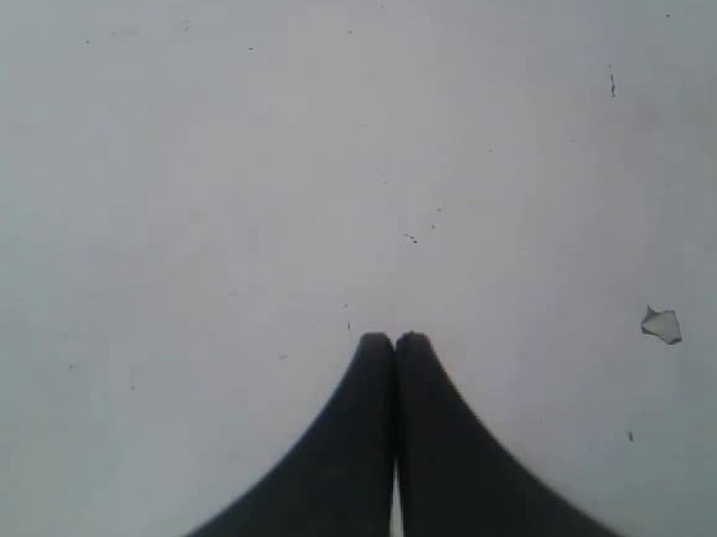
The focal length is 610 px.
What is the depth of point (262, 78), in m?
0.43
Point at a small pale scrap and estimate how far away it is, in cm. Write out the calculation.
Position in the image: (663, 324)
Opposite edges: (642, 321), (679, 329)
Size in the image = √((679 − 642)² + (329 − 321)²) = 38 px
Actual size ≈ 2.0 cm
Distance from the camera = focal length × actual size ÷ size in the image = 610 × 2.0 ÷ 38 = 32.1 cm
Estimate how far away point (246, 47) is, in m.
0.45
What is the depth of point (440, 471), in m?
0.07
